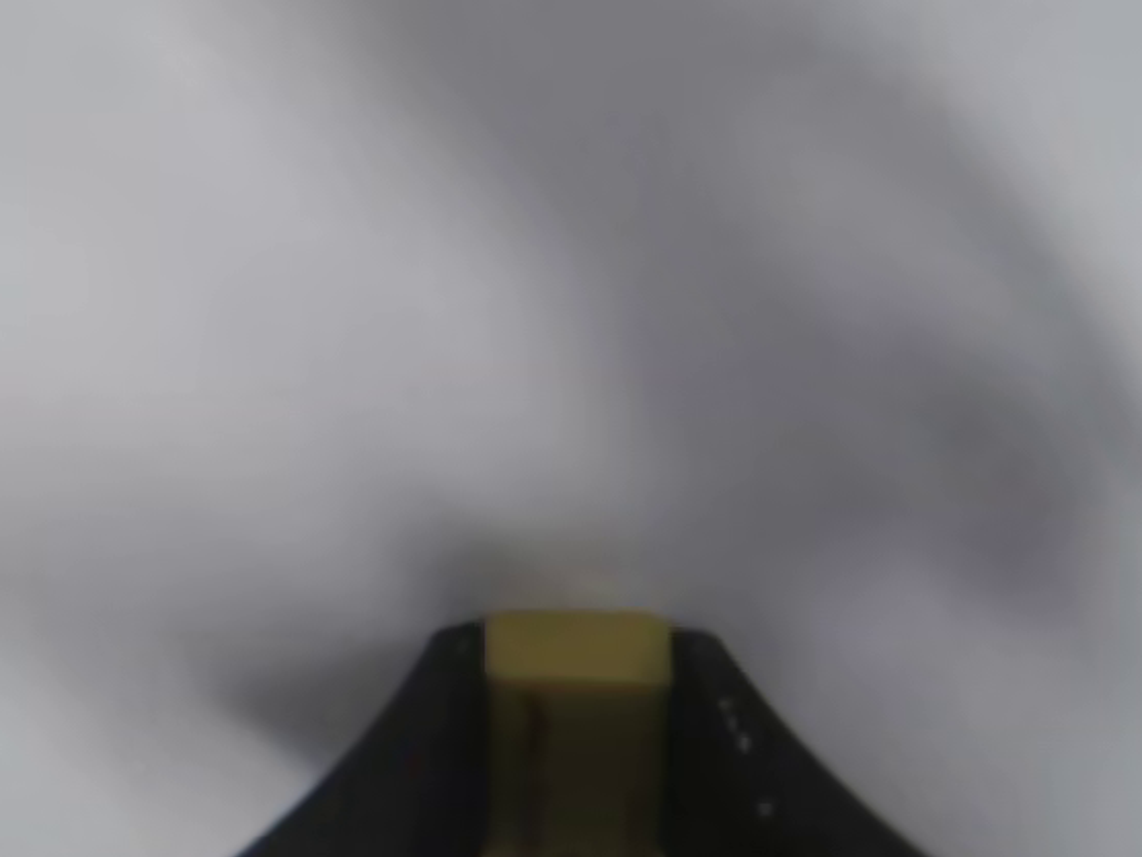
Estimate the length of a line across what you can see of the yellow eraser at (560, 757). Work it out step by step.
True span ≈ 1.9 cm
Edge pixels: (492, 756), (663, 760)
Span in the image = √((663 - 492)² + (760 - 756)²) = 171 px
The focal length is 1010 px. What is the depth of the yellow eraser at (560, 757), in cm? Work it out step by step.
Depth = focal length × true span / span in the image = 1010 × 1.9 / 171 = 11.2 cm
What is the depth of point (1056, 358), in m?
0.109
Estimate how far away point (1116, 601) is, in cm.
12.0
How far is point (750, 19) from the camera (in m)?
0.097
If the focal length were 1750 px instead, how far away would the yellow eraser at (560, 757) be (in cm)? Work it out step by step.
Depth = focal length × true span / span in the image = 1750 × 1.9 / 171 = 19.4 cm
